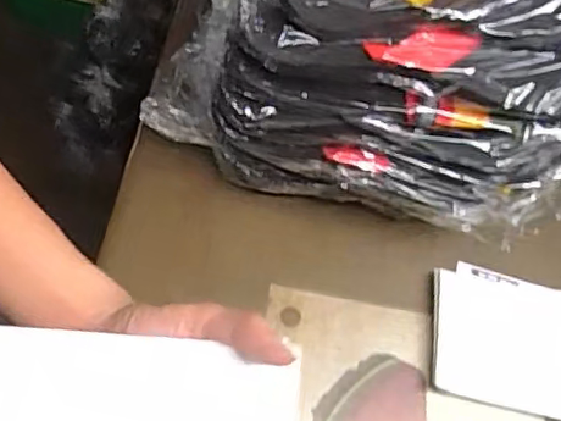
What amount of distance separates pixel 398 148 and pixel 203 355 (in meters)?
0.268

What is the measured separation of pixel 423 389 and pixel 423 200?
162mm

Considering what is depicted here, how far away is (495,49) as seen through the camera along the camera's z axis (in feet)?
1.562

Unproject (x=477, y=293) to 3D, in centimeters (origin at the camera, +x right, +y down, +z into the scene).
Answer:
(17.4, 7.4, 65.5)

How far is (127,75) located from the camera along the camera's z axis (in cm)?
123.0

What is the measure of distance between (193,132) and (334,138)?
148mm

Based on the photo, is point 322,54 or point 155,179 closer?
point 322,54

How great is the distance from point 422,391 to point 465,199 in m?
0.169

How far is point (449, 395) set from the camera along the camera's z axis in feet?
1.995

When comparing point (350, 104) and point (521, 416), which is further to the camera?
point (521, 416)

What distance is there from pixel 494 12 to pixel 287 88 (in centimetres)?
14.4

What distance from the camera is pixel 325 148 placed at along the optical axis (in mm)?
540

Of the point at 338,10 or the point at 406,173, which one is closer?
the point at 338,10

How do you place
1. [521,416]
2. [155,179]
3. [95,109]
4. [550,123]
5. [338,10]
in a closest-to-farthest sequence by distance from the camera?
[338,10]
[550,123]
[521,416]
[155,179]
[95,109]

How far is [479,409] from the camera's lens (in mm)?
610

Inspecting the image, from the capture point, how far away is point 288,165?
580mm

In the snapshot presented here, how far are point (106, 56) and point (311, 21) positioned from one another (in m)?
0.833

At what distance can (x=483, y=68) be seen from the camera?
47.3cm

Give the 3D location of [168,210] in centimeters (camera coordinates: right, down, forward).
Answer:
(-12.7, 0.0, 76.6)

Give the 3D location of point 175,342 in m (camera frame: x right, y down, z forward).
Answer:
(-0.049, 0.060, 0.312)

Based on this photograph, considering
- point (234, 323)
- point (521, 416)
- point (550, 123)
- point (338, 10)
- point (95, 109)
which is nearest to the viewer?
point (234, 323)

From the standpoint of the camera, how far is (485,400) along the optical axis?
0.615 meters

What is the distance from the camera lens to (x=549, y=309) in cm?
66.3
